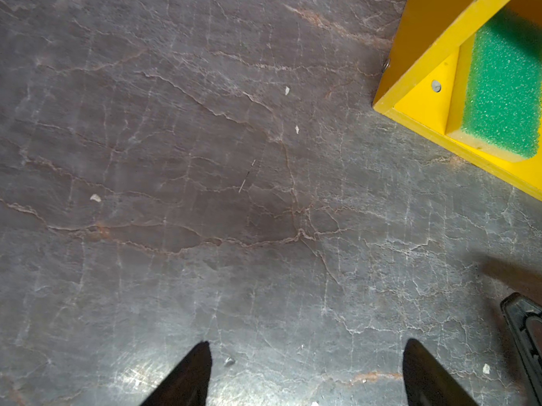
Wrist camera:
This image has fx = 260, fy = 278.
the green sponge longest dimension: 11 cm.
the green sponge camera distance: 21 cm.
